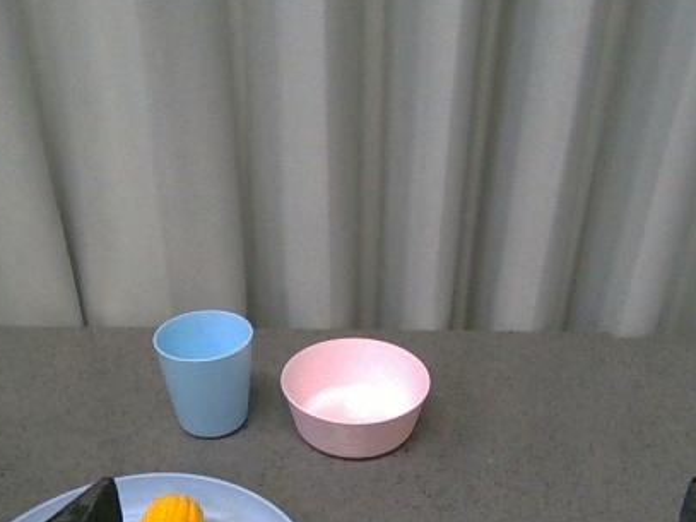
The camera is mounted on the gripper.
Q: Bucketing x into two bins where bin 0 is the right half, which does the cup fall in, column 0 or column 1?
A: Column 1.
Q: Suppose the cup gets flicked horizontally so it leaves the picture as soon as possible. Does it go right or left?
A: Left.
